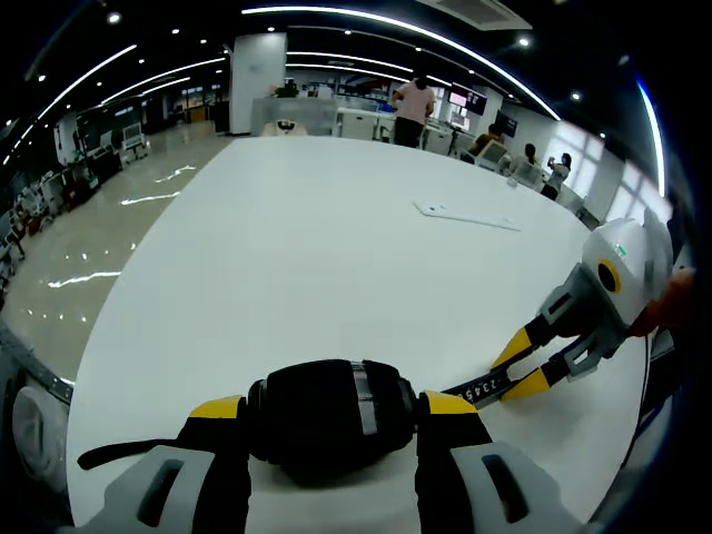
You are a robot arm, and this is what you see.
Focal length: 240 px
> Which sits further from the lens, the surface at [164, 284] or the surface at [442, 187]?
the surface at [442, 187]
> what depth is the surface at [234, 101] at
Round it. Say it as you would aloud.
three hundred thirty-six centimetres
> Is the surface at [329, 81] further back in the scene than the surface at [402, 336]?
yes
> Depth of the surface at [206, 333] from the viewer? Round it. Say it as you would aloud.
eighteen centimetres
